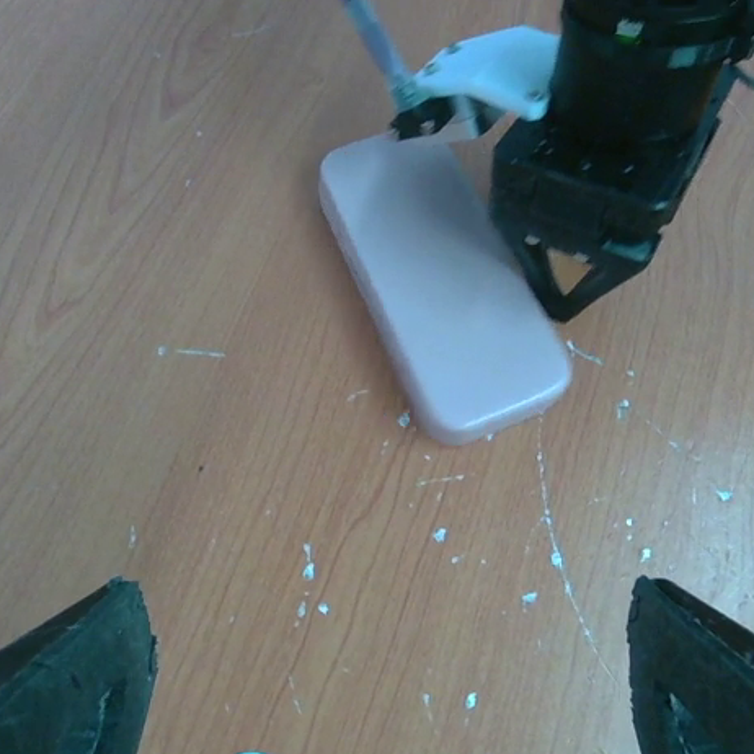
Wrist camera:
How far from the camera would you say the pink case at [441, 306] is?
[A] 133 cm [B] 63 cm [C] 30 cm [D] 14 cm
C
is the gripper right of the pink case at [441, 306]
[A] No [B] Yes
A
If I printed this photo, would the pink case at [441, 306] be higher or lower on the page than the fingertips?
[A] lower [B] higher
B
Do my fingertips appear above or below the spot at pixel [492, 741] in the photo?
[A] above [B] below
A
